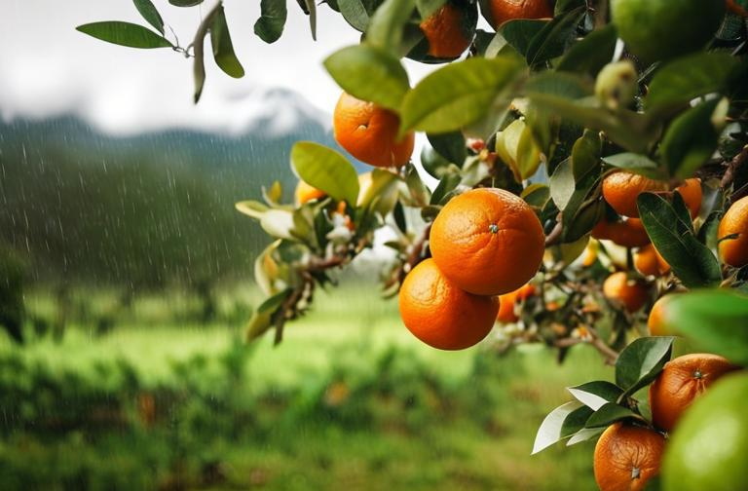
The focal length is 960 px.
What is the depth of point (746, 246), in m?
0.703
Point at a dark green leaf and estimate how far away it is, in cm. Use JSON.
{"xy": [125, 34], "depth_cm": 69.5}
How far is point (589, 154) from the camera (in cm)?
62.4
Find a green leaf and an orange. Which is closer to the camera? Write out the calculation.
Green leaf: pixel (459, 94), depth ~ 46.1 cm
Orange: pixel (487, 242), depth ~ 63.2 cm
Comparison: 46.1 < 63.2
Closer: green leaf
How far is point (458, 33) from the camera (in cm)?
69.6
